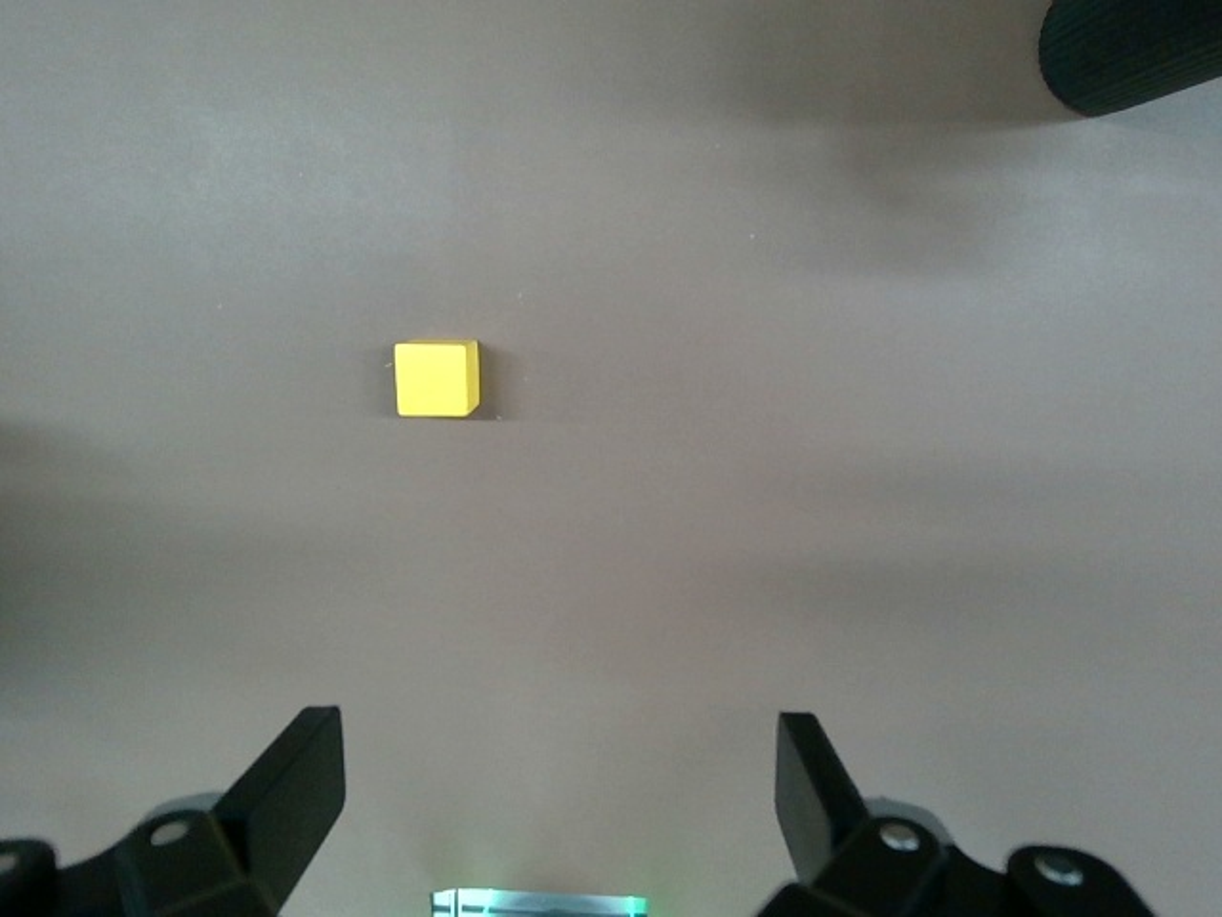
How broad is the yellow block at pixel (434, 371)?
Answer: 0.056 m
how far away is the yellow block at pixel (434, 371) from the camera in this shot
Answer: 0.504 m
